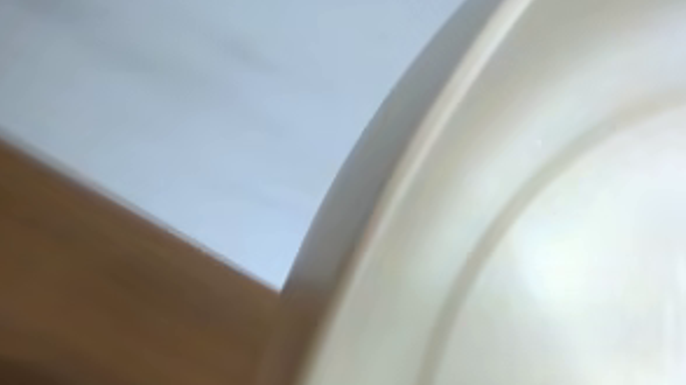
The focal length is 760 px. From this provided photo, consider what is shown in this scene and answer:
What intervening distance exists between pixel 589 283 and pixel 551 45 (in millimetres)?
38

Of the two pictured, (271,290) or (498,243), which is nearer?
(498,243)

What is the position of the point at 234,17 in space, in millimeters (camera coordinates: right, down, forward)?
(-73, -116, 505)

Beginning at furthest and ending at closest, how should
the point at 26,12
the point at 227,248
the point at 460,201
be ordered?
1. the point at 227,248
2. the point at 26,12
3. the point at 460,201

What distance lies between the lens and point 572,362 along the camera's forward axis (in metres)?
0.119

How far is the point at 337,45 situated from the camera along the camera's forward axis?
521 mm

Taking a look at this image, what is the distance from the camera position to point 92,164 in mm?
576

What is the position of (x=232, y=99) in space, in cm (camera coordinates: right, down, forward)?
(-8.1, -6.7, 54.4)

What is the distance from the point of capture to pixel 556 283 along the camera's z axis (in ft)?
0.379

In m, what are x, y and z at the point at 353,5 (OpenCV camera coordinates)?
(0.005, -0.121, 0.503)

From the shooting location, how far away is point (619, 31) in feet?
0.349

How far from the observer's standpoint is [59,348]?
48.0 centimetres

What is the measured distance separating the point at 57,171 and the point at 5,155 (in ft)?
0.135

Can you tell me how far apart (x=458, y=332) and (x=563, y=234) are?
0.021m

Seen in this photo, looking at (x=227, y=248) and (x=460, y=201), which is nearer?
(x=460, y=201)

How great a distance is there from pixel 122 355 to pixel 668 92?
0.462 metres

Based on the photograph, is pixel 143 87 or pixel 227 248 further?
pixel 227 248

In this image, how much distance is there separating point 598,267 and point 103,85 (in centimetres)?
47.3

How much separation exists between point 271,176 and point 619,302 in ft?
1.570

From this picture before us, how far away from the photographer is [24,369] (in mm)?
452

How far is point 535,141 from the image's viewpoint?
0.107 m

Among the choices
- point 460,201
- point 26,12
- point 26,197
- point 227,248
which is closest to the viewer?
point 460,201

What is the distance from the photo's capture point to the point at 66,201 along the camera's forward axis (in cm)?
56.8
